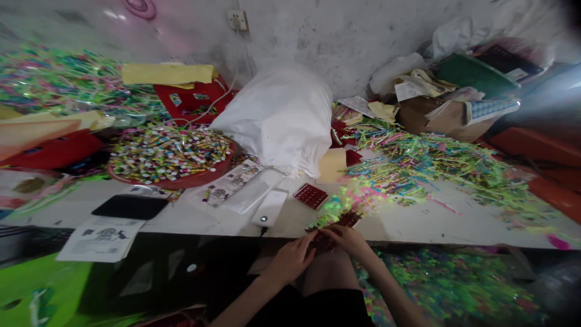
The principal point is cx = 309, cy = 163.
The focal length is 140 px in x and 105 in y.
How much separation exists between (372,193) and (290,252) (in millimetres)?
274

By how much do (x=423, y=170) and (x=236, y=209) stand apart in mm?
831

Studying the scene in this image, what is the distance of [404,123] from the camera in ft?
2.990

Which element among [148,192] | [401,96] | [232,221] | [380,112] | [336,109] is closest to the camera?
[232,221]

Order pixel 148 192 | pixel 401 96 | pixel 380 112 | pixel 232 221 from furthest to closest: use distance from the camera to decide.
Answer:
1. pixel 380 112
2. pixel 401 96
3. pixel 148 192
4. pixel 232 221

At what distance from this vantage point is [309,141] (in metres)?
0.534

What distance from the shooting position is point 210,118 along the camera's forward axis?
31.37 inches

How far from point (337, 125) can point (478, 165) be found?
29.06 inches

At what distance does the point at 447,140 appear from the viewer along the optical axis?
0.740 metres

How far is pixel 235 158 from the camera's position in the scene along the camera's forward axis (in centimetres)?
63.6

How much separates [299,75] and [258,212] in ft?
2.367

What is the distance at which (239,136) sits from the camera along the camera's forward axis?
2.014 feet

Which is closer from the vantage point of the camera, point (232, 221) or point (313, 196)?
point (232, 221)

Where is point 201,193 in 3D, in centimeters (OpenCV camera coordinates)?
(-37.0, 13.7, 48.9)

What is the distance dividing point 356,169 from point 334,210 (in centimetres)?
38.8

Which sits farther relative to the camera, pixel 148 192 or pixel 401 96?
pixel 401 96

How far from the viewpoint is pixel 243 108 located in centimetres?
52.1

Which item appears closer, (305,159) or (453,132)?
(305,159)

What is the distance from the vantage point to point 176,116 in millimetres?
718

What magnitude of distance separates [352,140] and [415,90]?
42.3cm

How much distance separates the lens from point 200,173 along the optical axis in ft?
1.437

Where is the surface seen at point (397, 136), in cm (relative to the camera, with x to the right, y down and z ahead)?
(49.1, -20.4, 80.3)

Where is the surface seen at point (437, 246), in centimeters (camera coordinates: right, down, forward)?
(74.4, 64.1, 83.1)
